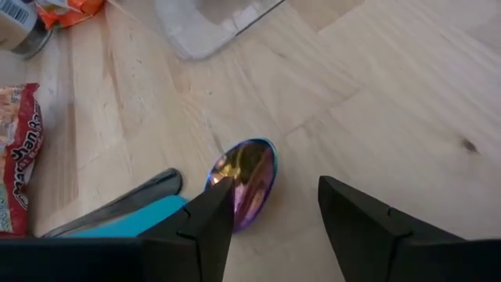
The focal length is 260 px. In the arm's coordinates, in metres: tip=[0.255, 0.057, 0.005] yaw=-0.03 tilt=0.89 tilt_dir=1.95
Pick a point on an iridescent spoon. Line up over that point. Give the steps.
Iridescent spoon: at (247, 164)
Going straight down, the gripper lands at: (276, 186)
Gap right in the picture ~ -0.010 m
Gap up in the picture ~ 0.009 m
Picture right, in the arm's axes = (cos(yaw), sin(yaw)) = (cos(-0.03), sin(-0.03)) = (1.000, -0.030)
Picture up, in the arm's axes = (-sin(yaw), cos(yaw)) = (0.030, 1.000)
Move = gap right * picture right + gap up * picture up = -0.010 * (1.000, -0.030) + 0.009 * (0.030, 1.000) = (-0.010, 0.009) m
Target = tip + move = (0.255, 0.057) + (-0.010, 0.009) = (0.245, 0.066) m
Length of the move = sqrt((-0.010)**2 + 0.009**2) = 0.013 m
Lined up before the move (within 0.02 m)? 0.013 < 0.02, so yes
